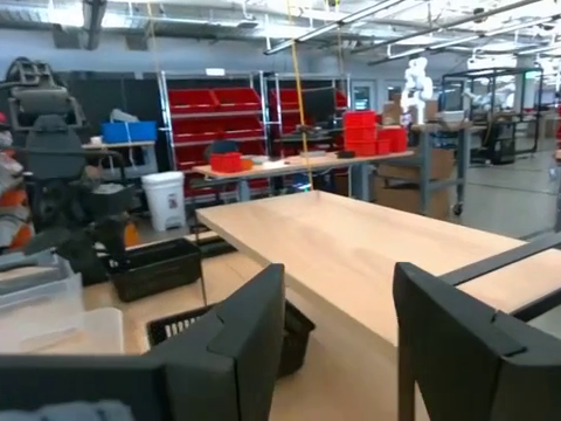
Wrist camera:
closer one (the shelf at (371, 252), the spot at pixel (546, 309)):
The spot at pixel (546, 309).
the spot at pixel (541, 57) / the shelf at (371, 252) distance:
5.88 m.
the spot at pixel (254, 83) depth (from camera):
4.55 m.
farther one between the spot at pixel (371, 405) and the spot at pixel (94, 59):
The spot at pixel (94, 59).
